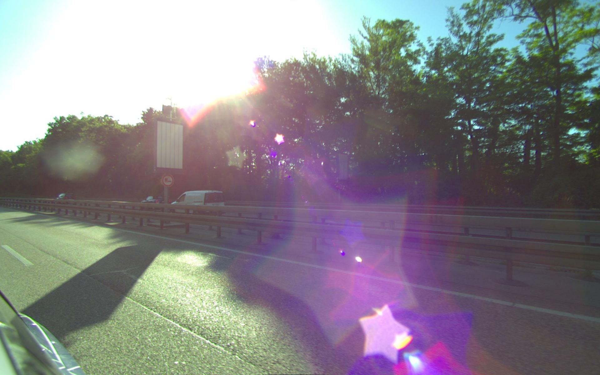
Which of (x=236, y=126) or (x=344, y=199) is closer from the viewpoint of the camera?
(x=344, y=199)

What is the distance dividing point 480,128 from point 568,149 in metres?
5.68

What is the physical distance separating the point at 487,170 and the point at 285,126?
53.5 ft

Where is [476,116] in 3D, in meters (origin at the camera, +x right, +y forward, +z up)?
(13.24, 22.75, 4.94)

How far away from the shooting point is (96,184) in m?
56.1

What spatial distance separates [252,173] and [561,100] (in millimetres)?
25597

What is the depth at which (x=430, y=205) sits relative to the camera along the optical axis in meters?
20.7

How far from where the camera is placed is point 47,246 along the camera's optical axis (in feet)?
29.8

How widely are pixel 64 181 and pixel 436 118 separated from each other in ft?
276

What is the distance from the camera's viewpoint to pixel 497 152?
25.1 meters

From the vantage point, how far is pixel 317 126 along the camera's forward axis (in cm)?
3074

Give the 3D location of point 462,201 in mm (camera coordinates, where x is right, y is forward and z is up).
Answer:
(11565, 21629, -1022)

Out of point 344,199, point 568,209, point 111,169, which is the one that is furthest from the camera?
point 111,169

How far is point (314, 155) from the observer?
2842cm

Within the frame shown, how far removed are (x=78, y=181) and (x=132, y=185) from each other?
1415cm

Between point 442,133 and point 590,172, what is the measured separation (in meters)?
7.72

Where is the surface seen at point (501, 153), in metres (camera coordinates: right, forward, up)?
(18.28, 27.64, 2.86)

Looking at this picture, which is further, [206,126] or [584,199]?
[206,126]

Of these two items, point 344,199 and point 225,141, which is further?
point 225,141

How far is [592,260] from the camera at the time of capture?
4.15 meters

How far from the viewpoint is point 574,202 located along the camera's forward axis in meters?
16.1

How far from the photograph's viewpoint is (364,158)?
2176cm

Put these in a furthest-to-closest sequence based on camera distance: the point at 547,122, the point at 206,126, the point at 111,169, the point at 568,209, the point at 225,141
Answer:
1. the point at 111,169
2. the point at 206,126
3. the point at 225,141
4. the point at 547,122
5. the point at 568,209
